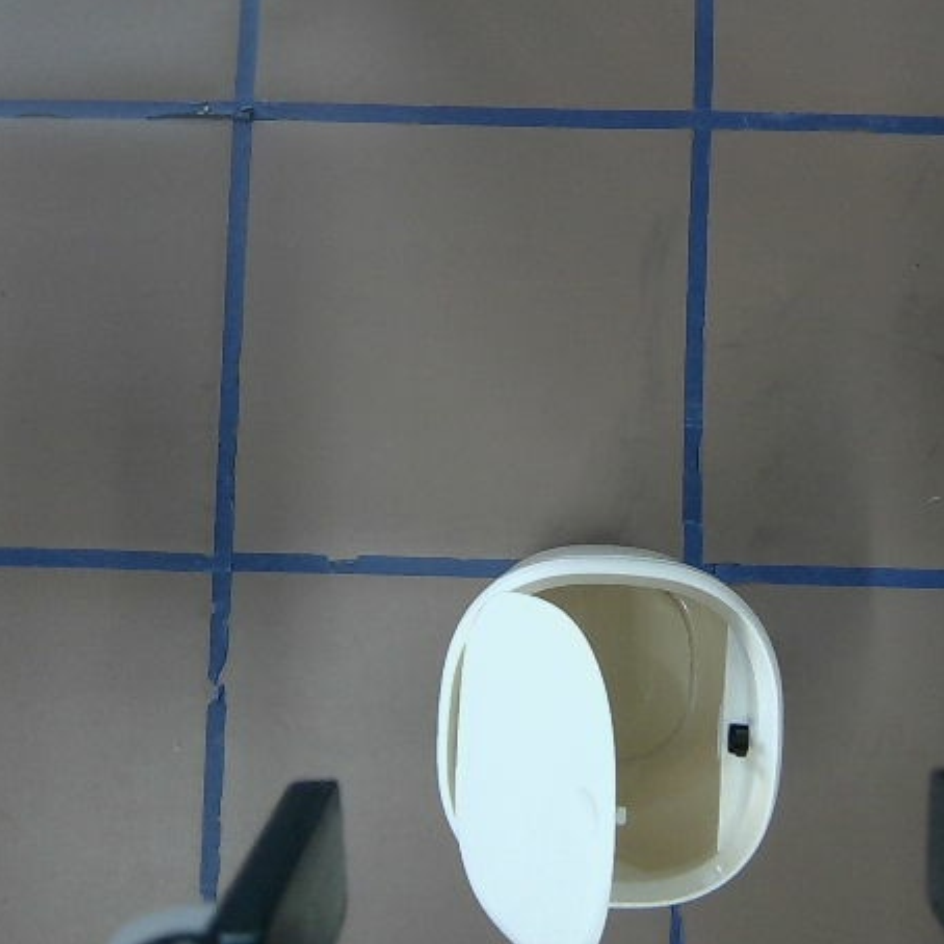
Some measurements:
**Question:** What's the lateral misalignment of the lid relative to the jaws?
**Answer:** Left by 21 millimeters.

**Question:** For the tool to point directly at the lid, does it move up or down in the camera picture?
**Answer:** Down.

**Question:** I want to know how far the lid is from the camera.
**Answer:** Approximately 370 millimeters.

